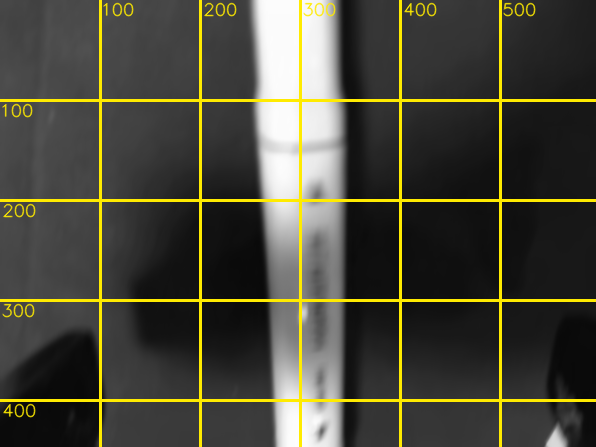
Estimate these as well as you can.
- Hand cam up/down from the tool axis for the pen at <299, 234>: up
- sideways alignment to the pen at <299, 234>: left by 0.4cm
